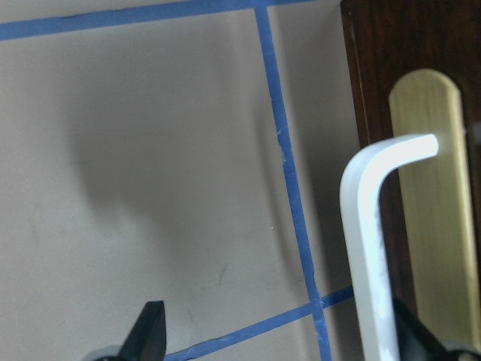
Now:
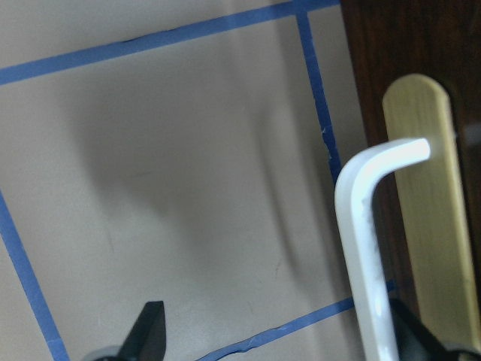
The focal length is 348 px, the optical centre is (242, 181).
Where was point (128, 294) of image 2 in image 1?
[53, 294]
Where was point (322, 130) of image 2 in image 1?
[278, 131]
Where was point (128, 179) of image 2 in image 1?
[59, 167]
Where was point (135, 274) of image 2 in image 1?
[62, 272]
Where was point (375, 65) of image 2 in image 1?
moved
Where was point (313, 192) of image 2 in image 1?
[265, 196]
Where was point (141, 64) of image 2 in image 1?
[82, 44]
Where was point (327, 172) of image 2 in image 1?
[279, 174]
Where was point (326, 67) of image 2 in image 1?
[285, 65]
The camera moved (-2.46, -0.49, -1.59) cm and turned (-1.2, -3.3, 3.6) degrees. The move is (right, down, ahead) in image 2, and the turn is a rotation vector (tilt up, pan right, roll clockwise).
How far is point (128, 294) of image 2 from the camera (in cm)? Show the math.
In image 1: (53, 294)
Lens distortion: small
Corrected for the turn = (53, 294) rotated by (1.2, 3.3, -3.6) degrees = (86, 294)
Parallax in x = 86 - 128 = -42 px
Pixels from centre = 86 - 242 = -156 px
Depth = (focal length * move right - pixels from centre * move ahead) / parallax = (348 * (-2.46) - (-156) * (-1.59)) / (-42) = (-856.08 - 248.04) / (-42) = -1104.12 / (-42) = 26.3 cm
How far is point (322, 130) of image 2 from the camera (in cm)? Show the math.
In image 1: (278, 131)
Lens distortion: small
Corrected for the turn = (278, 131) rotated by (1.2, 3.3, -3.6) degrees = (295, 120)
Parallax in x = 295 - 322 = -27 px
Pixels from centre = 295 - 242 = 53 px
Depth = (focal length * move right - pixels from centre * move ahead) / parallax = (348 * (-2.46) - 53 * (-1.59)) / (-27) = (-856.08 - (-84.27)) / (-27) = -771.81 / (-27) = 28.6 cm
